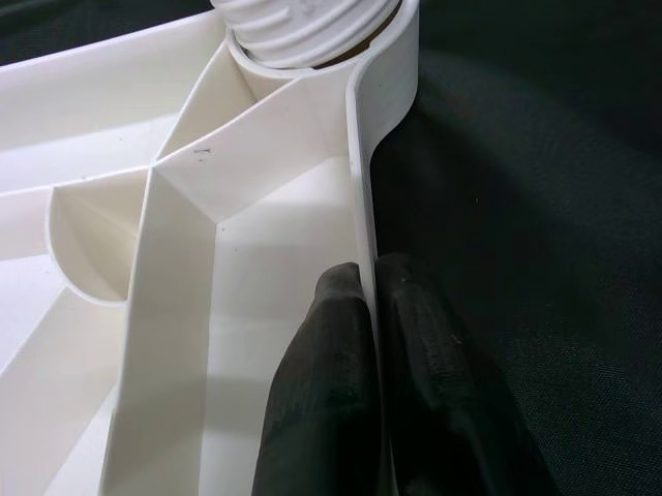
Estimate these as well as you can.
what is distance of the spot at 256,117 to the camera I'd say 5.1 inches.
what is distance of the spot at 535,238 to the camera I'd say 4.7 inches.
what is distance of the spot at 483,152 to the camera I'd say 5.4 inches.
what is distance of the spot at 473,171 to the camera I'd say 5.3 inches.
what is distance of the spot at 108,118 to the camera I'd say 7.8 inches.
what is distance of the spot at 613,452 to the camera I'd say 3.6 inches.
